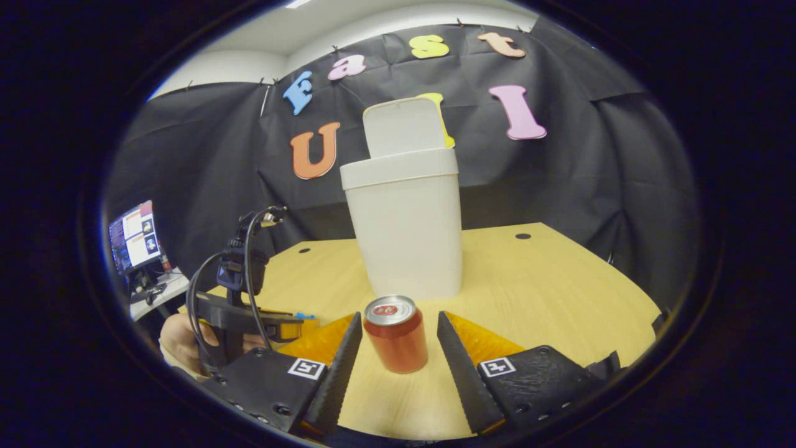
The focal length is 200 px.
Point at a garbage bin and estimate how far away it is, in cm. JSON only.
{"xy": [407, 227], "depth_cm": 32.4}
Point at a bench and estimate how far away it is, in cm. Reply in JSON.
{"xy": [559, 292], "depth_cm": 26.4}
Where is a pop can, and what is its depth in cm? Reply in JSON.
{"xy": [395, 333], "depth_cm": 16.6}
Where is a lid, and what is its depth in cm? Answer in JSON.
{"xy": [403, 127], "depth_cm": 42.8}
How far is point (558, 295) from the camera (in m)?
0.260
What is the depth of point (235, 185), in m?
0.767
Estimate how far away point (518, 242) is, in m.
0.534
